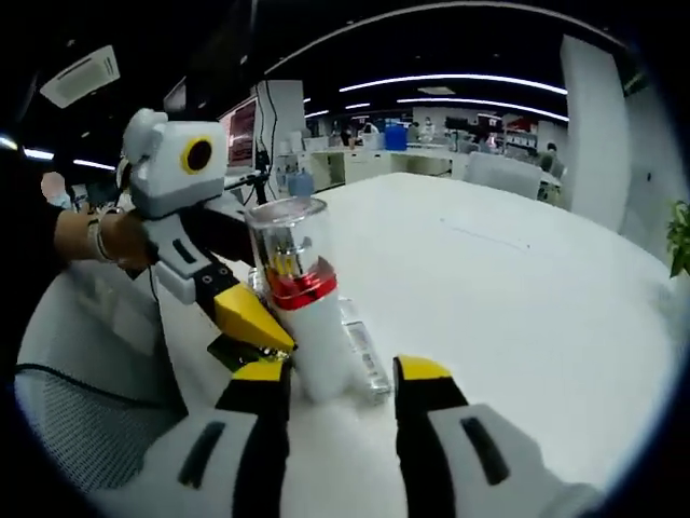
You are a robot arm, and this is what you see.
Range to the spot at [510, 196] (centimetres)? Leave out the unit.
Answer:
71.4
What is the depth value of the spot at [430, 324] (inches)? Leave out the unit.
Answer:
9.6
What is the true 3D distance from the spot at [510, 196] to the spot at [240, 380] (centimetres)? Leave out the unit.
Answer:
101.0
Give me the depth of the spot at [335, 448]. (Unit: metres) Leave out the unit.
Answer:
0.133
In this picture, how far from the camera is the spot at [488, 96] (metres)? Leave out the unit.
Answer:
3.466
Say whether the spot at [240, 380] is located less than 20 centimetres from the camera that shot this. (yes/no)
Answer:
yes
